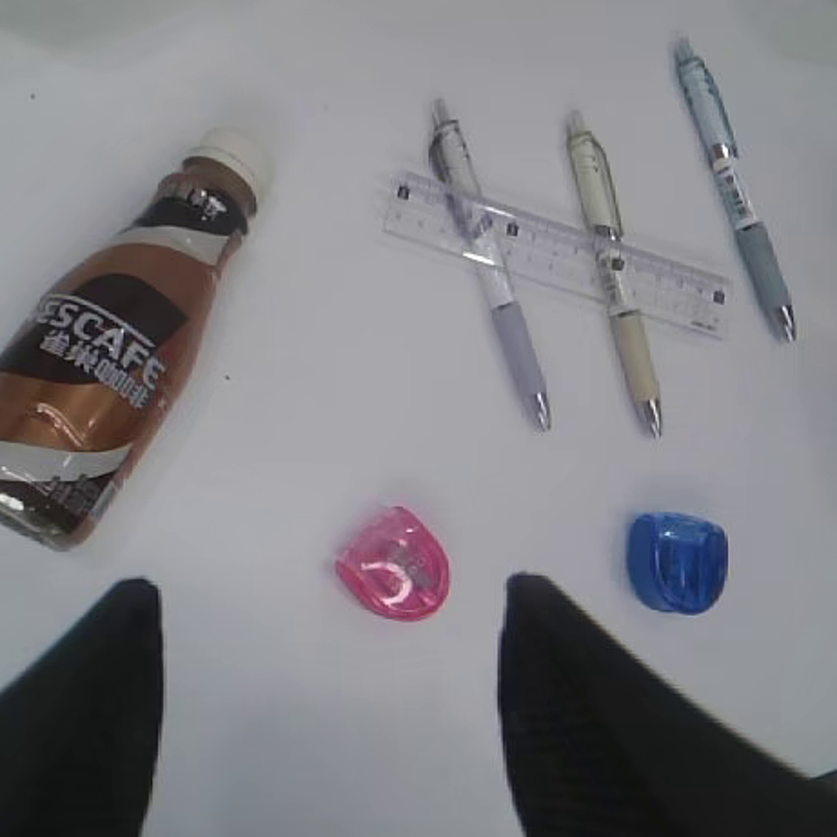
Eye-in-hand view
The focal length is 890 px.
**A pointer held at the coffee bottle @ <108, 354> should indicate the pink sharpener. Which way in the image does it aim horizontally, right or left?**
Right.

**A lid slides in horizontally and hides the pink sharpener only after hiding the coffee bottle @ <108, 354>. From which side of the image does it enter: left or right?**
Left.

